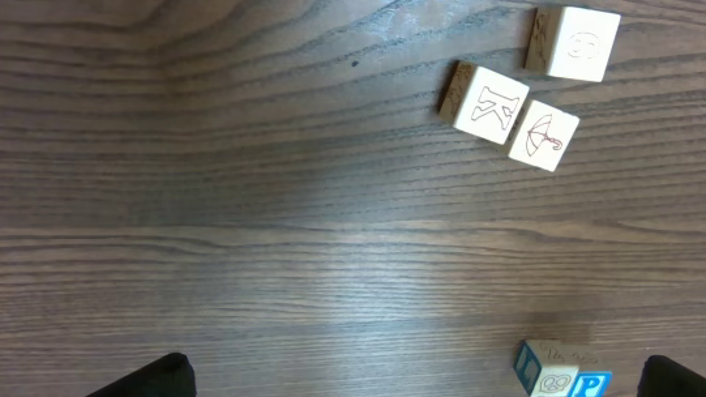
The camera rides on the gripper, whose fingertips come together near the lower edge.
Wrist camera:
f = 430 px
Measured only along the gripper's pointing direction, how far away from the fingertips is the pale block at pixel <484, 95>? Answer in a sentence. Along the tool axis, the pale block at pixel <484, 95> sits beyond the tool tip by 13.4 centimeters.
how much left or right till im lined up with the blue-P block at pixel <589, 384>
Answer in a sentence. Centering the tool tip on the blue-P block at pixel <589, 384> calls for a sideways translation of 13.0 centimeters to the right.
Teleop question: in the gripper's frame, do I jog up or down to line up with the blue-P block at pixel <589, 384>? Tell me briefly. The gripper should go down.
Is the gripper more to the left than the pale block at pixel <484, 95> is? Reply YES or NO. YES
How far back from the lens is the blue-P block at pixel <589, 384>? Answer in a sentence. The depth of the blue-P block at pixel <589, 384> is 30.6 centimeters.
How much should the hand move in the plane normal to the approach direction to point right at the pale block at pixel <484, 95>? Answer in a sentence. It's 3.5 centimeters to the right and 4.1 centimeters up in the gripper's frame.
